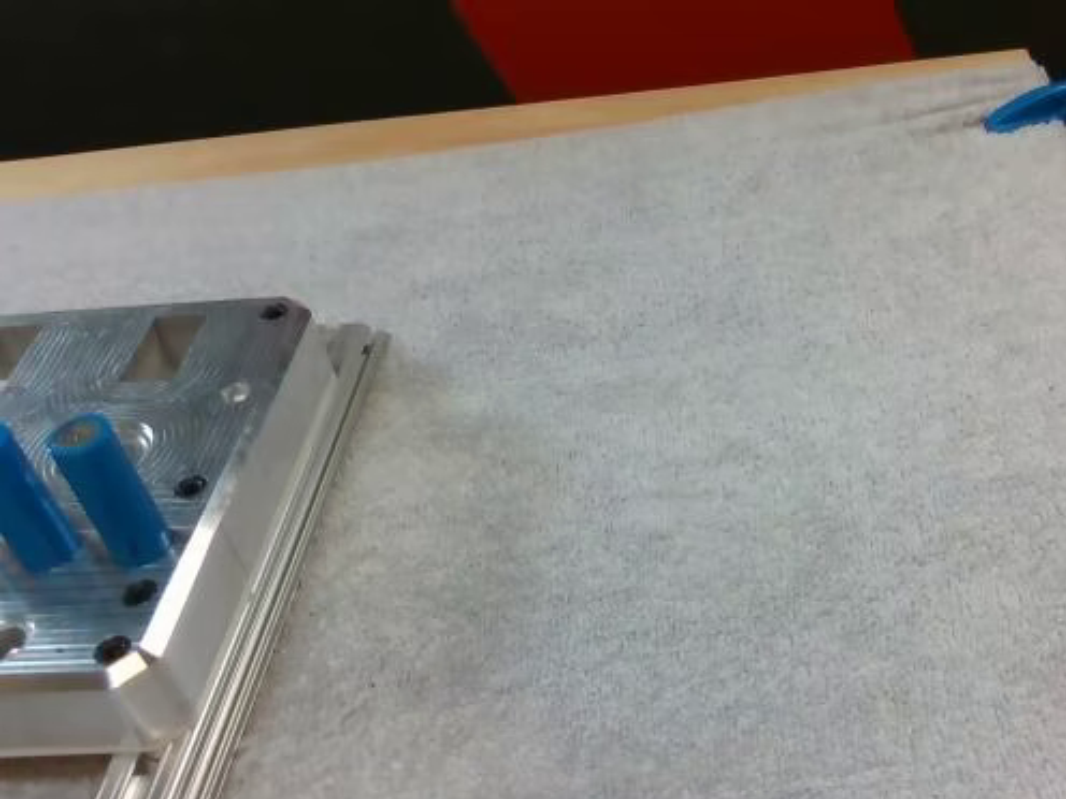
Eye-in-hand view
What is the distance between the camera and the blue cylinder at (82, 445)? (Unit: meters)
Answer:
about 0.376 meters
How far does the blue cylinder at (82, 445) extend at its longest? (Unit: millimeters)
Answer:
about 48 millimeters
